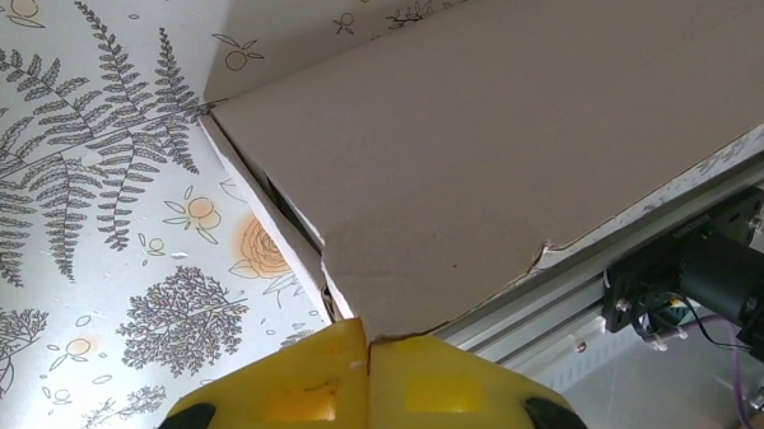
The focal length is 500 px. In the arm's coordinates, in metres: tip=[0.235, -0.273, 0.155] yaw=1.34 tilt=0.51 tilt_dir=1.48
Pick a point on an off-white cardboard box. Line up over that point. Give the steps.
Off-white cardboard box: pixel (471, 140)
Where the gripper would land: (302, 259)
Gap right in the picture ≈ 0.048 m
Gap up in the picture ≈ 0.024 m
Picture right, in the arm's axes = (cos(yaw), sin(yaw)) = (cos(1.34), sin(1.34)) = (0.229, 0.973)
Picture up, in the arm's axes = (-sin(yaw), cos(yaw)) = (-0.973, 0.229)
Move = gap right × picture right + gap up × picture up = 0.048 × (0.229, 0.973) + 0.024 × (-0.973, 0.229) = (-0.012, 0.052) m
Target = tip + move = (0.235, -0.273) + (-0.012, 0.052) = (0.223, -0.221) m
Distance to move = √((-0.012)² + 0.052²) = 0.053 m
Lined up before moving (within 0.02 m)? 0.053 ≥ 0.02, so no
